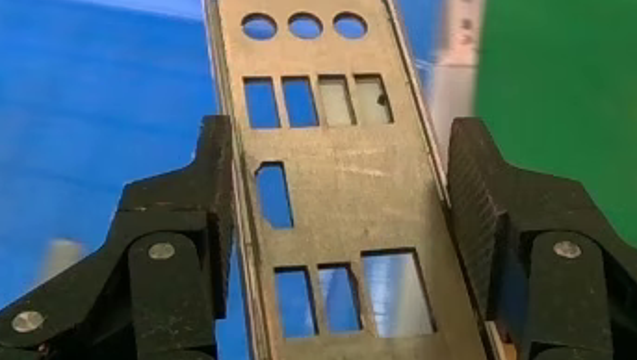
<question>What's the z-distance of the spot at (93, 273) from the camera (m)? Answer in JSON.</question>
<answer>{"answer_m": 0.115}</answer>
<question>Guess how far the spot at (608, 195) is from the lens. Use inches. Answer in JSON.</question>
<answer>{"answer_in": 23.8}</answer>
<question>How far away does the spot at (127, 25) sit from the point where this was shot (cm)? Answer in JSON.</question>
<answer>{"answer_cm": 32.2}</answer>
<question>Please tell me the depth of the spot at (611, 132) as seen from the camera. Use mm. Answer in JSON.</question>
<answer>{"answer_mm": 640}</answer>
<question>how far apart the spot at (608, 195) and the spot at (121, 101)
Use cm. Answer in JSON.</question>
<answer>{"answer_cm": 42.2}</answer>
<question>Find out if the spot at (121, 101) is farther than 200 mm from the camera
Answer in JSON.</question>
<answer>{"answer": true}</answer>
